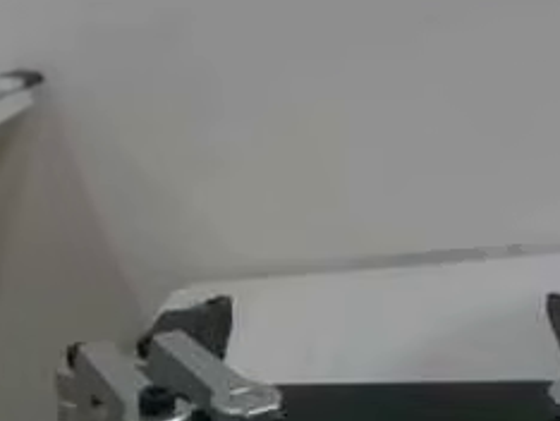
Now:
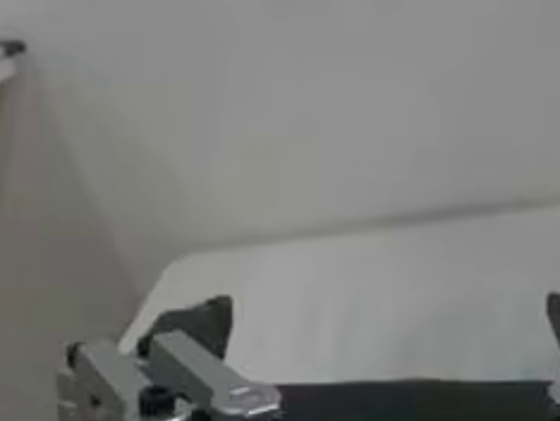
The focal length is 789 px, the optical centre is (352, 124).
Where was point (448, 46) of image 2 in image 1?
[451, 96]
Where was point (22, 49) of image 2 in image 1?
[40, 80]
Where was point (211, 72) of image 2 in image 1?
[221, 110]
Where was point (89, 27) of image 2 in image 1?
[106, 62]
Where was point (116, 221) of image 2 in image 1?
[123, 247]
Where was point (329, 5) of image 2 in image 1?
[337, 52]
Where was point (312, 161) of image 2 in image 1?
[315, 199]
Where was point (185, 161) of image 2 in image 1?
[192, 194]
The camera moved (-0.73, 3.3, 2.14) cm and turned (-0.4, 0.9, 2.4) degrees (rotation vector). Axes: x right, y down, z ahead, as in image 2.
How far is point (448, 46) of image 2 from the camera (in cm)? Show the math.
Match in image 1: (451, 96)
Lens distortion: small
Without the rotation = (451, 96) rotated by (0.4, -0.9, -2.4) degrees = (437, 87)
Parallax in y = 87 − 46 = 41 px
Pixels from centre = 87 − 124 = -37 px
Depth = (focal length × move down − pixels from centre × move ahead) ÷ parallax = (789 × 3.3 − (-37) × 2.14) ÷ 41 = (2603.7 − (-79.18)) ÷ 41 = 2682.88 ÷ 41 = 65.4 cm
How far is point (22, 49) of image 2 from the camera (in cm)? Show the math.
Match in image 1: (40, 80)
Lens distortion: small
Without the rotation = (40, 80) rotated by (0.4, -0.9, -2.4) degrees = (24, 88)
Parallax in y = 88 − 49 = 39 px
Pixels from centre = 88 − 124 = -36 px
Depth = (focal length × move down − pixels from centre × move ahead) ÷ parallax = (789 × 3.3 − (-36) × 2.14) ÷ 39 = (2603.7 − (-77.04)) ÷ 39 = 2680.74 ÷ 39 = 68.7 cm
